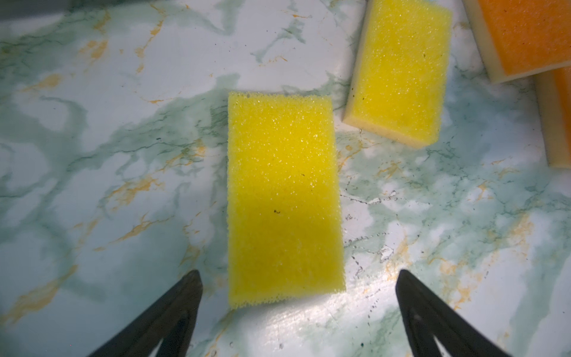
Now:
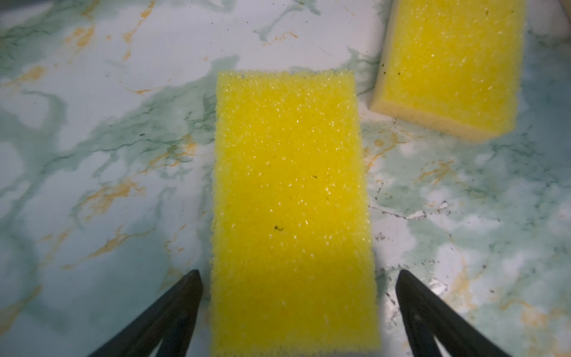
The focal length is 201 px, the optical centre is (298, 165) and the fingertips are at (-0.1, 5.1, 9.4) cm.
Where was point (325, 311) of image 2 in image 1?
[309, 268]
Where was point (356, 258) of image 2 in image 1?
[331, 232]
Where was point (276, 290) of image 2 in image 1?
[275, 255]
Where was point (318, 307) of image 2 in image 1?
[304, 265]
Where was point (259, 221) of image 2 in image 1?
[262, 207]
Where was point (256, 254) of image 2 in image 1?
[261, 230]
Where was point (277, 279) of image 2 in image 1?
[276, 247]
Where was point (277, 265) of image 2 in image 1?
[276, 237]
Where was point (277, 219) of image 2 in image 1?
[275, 205]
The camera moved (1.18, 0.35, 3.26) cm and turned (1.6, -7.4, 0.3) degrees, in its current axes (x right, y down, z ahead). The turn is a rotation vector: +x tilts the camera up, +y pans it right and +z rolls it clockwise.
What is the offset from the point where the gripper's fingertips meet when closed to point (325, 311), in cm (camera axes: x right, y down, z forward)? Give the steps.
Same point in image 1: (309, 268)
Lens distortion: small
With the camera's turn undone = (309, 268) rotated by (-1.6, 7.4, -0.3) degrees = (336, 277)
Shift in y = 277 - 311 = -34 px
Pixels from centre = 277 - 165 = 112 px
Depth = (focal length · move down - pixels from centre · move ahead) / shift = (201 · 0.35 - 112 · 3.26) / (-34) = (70.35 - 365.12) / (-34) = -294.77 / (-34) = 8.7 cm
Right of the camera ≈ 1.2 cm
Down from the camera ≈ 5.9 cm
From the fingertips = (right, down, depth) - fingertips = (1.2, 5.9, 8.7) - (-0.1, 5.1, 9.4) = (1.3, 0.8, -0.7) cm
Would the fingertips close on that exact spot? yes
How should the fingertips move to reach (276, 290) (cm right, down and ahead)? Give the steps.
Same point in image 1: (275, 255)
Lens distortion: small
With the camera's turn undone = (275, 255) rotated by (-1.6, 7.4, -0.3) degrees = (301, 261)
Shift in y = 261 - 290 = -29 px
Pixels from centre = 261 - 165 = 96 px
Depth = (focal length · move down - pixels from centre · move ahead) / shift = (201 · 0.35 - 96 · 3.26) / (-29) = (70.35 - 312.96) / (-29) = -242.61 / (-29) = 8.4 cm
Right of the camera ≈ -0.9 cm
Down from the camera ≈ 4.9 cm
From the fingertips = (right, down, depth) - fingertips = (-0.9, 4.9, 8.4) - (-0.1, 5.1, 9.4) = (-0.8, -0.2, -1.0) cm
Would the fingertips close on that exact spot? yes
